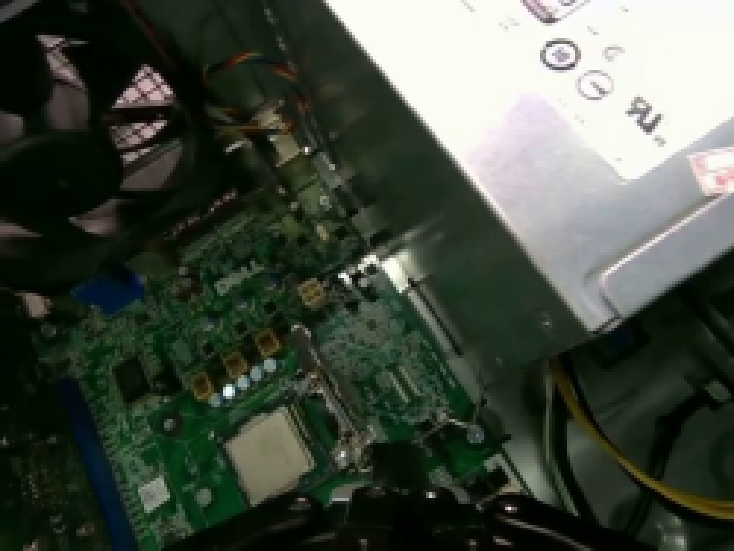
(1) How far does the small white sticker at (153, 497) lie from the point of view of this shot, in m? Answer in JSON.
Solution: {"result_m": 0.205}
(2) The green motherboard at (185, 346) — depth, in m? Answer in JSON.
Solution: {"result_m": 0.223}
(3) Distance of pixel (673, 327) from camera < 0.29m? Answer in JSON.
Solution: {"result": true}
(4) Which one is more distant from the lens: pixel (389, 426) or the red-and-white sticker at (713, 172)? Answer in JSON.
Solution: {"result": "pixel (389, 426)"}
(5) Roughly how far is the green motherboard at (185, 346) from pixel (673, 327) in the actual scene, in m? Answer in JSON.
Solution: {"result_m": 0.227}
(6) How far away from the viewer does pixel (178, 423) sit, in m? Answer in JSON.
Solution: {"result_m": 0.212}
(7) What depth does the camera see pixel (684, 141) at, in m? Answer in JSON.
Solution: {"result_m": 0.069}
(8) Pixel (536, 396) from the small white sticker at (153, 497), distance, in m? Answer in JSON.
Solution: {"result_m": 0.179}
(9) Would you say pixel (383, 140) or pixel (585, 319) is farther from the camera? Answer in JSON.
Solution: {"result": "pixel (383, 140)"}
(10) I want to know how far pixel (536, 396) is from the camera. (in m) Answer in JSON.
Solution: {"result_m": 0.199}
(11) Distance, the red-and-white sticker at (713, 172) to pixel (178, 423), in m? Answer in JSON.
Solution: {"result_m": 0.218}
